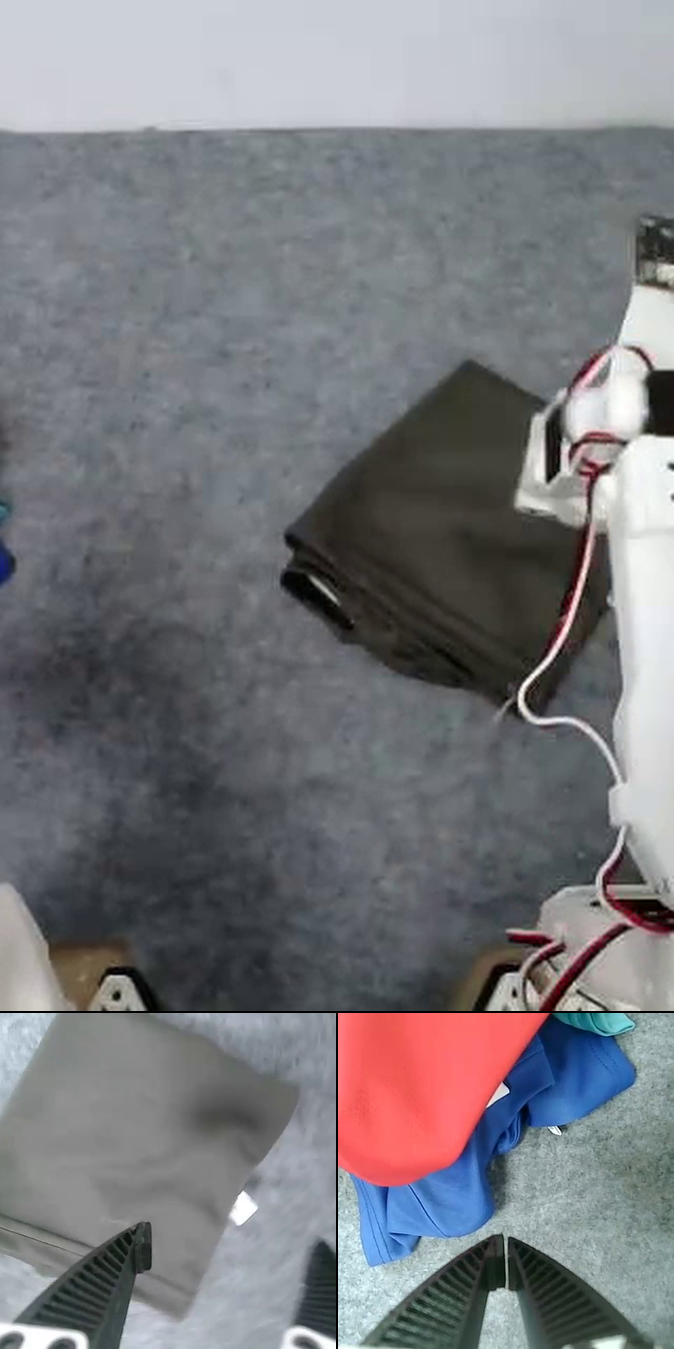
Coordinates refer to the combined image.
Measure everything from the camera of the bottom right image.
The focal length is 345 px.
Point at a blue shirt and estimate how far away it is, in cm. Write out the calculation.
Position in the image: (448, 1193)
Opposite edges: (362, 1244), (614, 1042)
Apparent size = √((614 − 362)² + (1244 − 1042)²) = 323 px
Real size ≈ 21.8 cm
Depth = focal length × real size / apparent size = 345 × 21.8 / 323 = 23.3 cm
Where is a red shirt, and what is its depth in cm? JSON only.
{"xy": [396, 1079], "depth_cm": 11.8}
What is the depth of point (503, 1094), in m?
0.205
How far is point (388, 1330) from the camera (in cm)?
8.1
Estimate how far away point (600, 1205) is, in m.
0.226
